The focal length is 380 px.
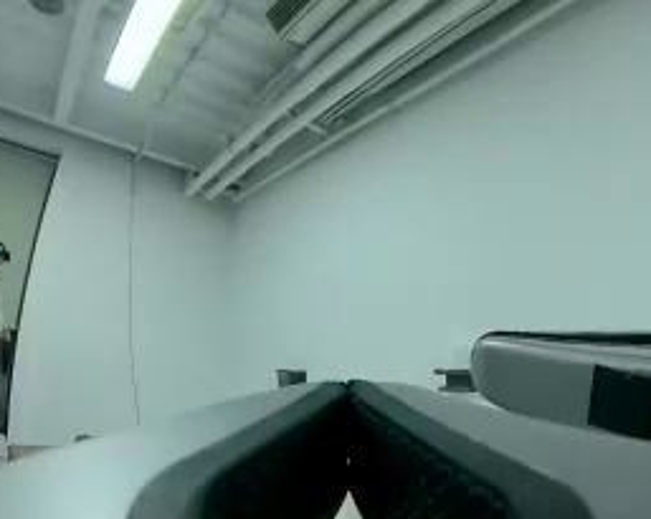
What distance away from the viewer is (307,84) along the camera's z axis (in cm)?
204.3

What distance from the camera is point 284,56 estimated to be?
2.314m

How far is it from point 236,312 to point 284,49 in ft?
7.047

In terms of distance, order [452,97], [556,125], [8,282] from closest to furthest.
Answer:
[556,125], [452,97], [8,282]

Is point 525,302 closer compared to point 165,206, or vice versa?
point 525,302

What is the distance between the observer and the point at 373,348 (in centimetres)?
206.4

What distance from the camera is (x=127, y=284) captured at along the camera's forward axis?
2.997m

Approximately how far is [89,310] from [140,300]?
412 mm

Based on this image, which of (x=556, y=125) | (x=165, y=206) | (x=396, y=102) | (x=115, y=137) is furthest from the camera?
(x=165, y=206)

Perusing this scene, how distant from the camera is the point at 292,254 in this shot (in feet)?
9.193

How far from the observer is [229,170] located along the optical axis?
3175 millimetres

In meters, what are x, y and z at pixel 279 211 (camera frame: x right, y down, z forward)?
(-0.367, -0.381, 3.035)

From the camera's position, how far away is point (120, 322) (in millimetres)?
2896

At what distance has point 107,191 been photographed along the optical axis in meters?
3.023

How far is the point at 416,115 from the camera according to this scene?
6.859 feet

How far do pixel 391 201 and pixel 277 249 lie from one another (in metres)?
1.143

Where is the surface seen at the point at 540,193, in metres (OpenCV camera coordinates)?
(0.917, -0.260, 1.474)

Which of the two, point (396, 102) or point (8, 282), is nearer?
point (396, 102)

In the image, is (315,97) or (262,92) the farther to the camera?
(262,92)

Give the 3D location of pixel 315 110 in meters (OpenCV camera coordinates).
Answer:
(-0.070, -0.942, 2.295)

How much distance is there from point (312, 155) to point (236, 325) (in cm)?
156.1

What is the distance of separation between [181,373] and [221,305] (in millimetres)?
693

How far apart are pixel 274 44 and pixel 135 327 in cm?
240.1
